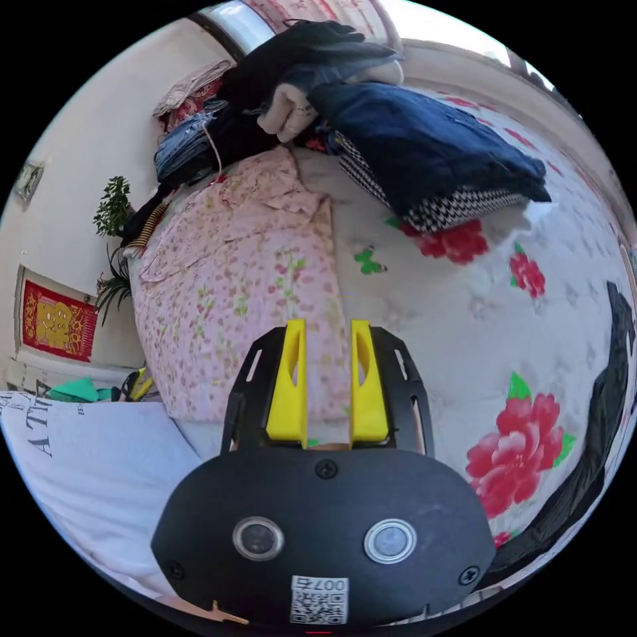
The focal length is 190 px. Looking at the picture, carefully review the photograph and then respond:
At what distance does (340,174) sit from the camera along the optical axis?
0.34m

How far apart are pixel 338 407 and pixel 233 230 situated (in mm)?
444

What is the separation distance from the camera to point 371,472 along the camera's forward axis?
41 mm

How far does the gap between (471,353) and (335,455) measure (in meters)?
0.24

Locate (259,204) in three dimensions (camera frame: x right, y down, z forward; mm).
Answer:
(-153, -303, 399)

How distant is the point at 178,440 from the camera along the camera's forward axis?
0.953ft

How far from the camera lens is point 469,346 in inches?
7.77

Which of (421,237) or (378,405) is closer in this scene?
(378,405)

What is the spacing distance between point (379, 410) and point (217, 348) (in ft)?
1.06

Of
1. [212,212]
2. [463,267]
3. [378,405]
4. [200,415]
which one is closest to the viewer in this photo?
[378,405]

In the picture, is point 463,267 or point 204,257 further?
point 204,257

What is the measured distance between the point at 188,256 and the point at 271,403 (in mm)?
560

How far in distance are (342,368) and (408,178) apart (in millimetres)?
241

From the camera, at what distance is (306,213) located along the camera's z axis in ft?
1.10

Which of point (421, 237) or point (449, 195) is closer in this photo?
point (449, 195)

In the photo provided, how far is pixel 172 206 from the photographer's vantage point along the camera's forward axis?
0.71 meters

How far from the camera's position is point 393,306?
0.794 ft

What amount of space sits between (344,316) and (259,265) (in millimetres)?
194

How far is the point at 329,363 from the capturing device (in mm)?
249

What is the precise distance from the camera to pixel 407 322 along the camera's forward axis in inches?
9.12

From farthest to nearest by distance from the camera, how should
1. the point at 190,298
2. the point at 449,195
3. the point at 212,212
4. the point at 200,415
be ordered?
the point at 212,212, the point at 190,298, the point at 200,415, the point at 449,195

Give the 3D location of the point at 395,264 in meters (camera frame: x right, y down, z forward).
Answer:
(0.112, -0.089, 0.255)

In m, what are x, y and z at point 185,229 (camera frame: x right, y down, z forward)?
(-0.482, -0.340, 0.513)
